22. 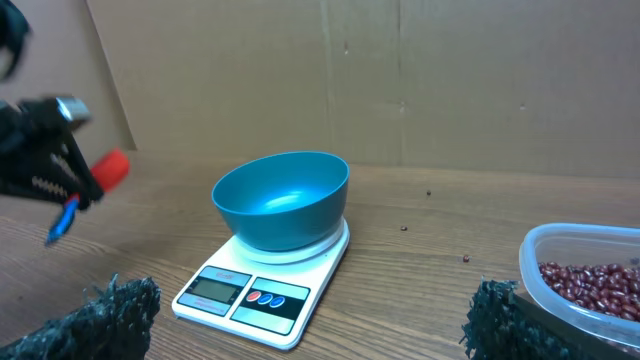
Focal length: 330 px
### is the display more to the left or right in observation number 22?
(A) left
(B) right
A

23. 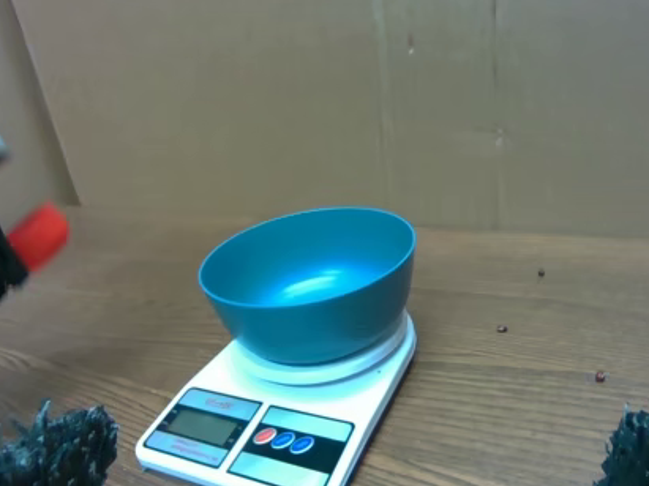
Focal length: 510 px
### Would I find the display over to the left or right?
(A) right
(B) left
B

